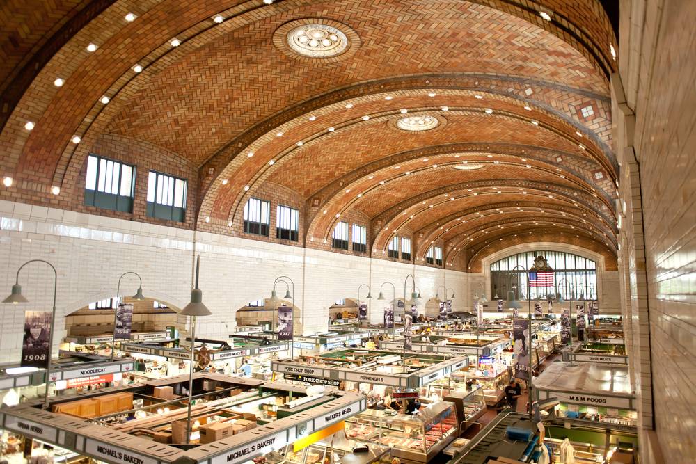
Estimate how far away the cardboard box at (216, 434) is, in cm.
508.2
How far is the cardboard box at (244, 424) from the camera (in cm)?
553.9
